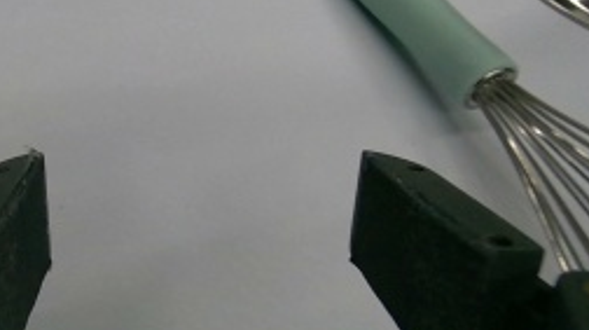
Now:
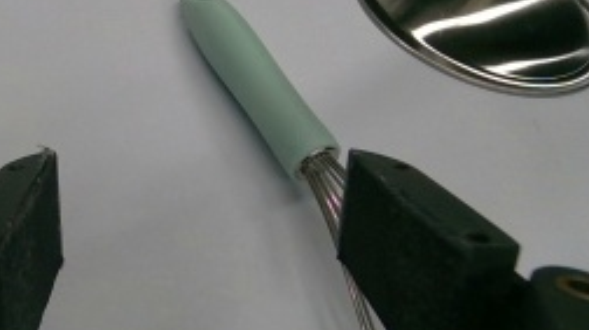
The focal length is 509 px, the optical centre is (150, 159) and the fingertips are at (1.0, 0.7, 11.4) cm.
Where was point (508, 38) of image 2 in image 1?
out of view
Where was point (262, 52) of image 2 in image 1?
out of view
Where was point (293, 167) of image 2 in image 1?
[462, 93]
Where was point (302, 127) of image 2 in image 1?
[471, 51]
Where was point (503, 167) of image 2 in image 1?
out of view
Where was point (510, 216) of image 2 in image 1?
out of view
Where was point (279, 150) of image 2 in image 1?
[443, 75]
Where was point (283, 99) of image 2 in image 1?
[449, 24]
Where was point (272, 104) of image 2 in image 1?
[435, 29]
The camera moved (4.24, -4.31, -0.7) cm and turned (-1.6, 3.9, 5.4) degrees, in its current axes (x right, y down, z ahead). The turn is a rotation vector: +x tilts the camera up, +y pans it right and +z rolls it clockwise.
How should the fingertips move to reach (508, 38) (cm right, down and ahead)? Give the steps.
Match in image 1: out of view, so can't triangulate
Depth ≈ 27.3 cm
Right of the camera ≈ 19.4 cm
Down from the camera ≈ -6.6 cm
From the fingertips = (right, down, depth) - fingertips = (19.4, -6.6, 27.3) - (1.0, 0.7, 11.4) = (18.4, -7.3, 15.9) cm
Between the fingers? no
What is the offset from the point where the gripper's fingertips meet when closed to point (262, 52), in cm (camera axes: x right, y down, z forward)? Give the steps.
Match in image 1: out of view, so can't triangulate
Depth ≈ 22.5 cm
Right of the camera = (x - centre x) * depth / focal length = (262 - 150) * 22.5 / 509 = 5.0 cm
Down from the camera = (y - centre y) * depth / focal length = (52 - 159) * 22.5 / 509 = -4.7 cm
From the fingertips = (right, down, depth) - fingertips = (5.0, -4.7, 22.5) - (1.0, 0.7, 11.4) = (4.0, -5.4, 11.1) cm
Between the fingers? no
